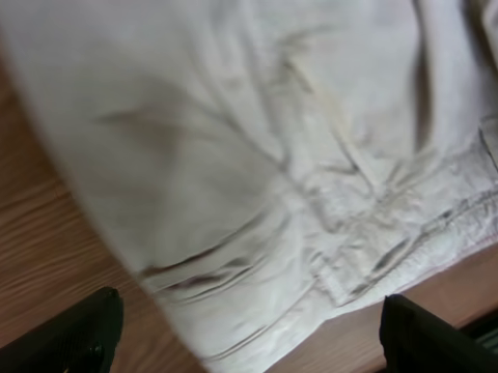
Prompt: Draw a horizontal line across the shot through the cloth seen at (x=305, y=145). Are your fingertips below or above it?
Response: Below

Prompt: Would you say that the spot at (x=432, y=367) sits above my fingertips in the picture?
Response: No

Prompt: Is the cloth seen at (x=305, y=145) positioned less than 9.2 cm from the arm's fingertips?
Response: No

